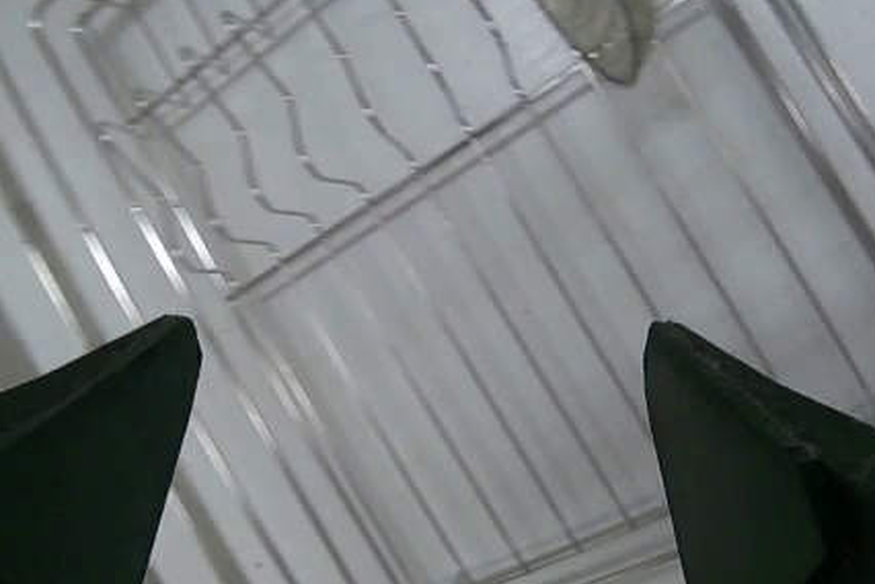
Q: What's the approach-axis offset to the dish rack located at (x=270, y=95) from the fingertips, in metres? Return JSON.
A: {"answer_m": 0.250}
Q: The gripper must shift which way to line up with the dish rack, left or right? Return JSON.
A: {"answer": "left"}
